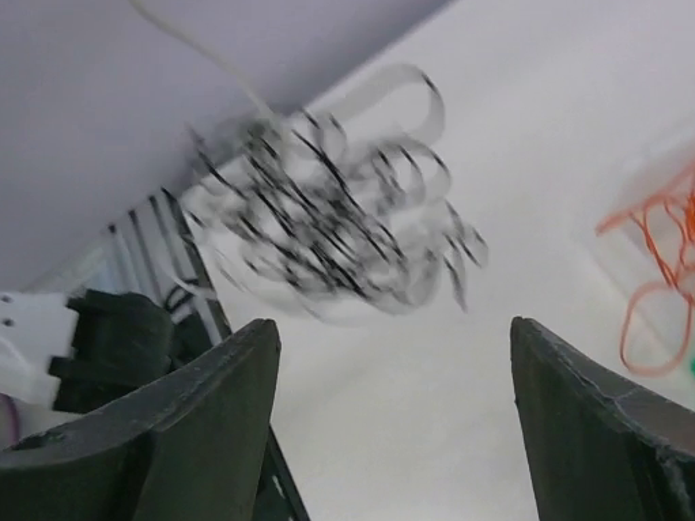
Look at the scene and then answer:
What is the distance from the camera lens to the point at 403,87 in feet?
2.089

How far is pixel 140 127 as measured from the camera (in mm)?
677

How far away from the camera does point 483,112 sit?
566 millimetres

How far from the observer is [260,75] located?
0.693 meters

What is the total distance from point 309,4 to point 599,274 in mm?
444

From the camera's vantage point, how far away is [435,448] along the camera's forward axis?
41.2 cm

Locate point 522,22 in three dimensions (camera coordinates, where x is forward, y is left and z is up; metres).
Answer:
(0.612, -0.188, 0.254)

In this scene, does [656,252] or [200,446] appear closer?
[200,446]

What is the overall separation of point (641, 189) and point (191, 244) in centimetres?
45.5

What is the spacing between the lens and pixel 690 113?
463mm

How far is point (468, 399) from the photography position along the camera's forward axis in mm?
420

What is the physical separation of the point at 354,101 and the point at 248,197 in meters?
0.160

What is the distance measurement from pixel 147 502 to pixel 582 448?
64mm

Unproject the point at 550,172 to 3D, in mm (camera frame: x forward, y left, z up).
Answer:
(495, -176, 77)

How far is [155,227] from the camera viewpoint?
2.271 ft

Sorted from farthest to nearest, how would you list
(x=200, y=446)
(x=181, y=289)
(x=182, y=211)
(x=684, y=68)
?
(x=182, y=211)
(x=181, y=289)
(x=684, y=68)
(x=200, y=446)

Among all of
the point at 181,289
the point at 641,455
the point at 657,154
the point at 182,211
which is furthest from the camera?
the point at 182,211

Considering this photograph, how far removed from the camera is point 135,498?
72mm

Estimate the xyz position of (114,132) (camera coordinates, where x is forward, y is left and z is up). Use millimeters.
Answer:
(668, 254, 141)

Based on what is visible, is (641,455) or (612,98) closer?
(641,455)

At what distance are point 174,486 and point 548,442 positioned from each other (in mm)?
67

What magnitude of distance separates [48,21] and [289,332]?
0.373 metres

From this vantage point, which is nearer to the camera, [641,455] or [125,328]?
[641,455]
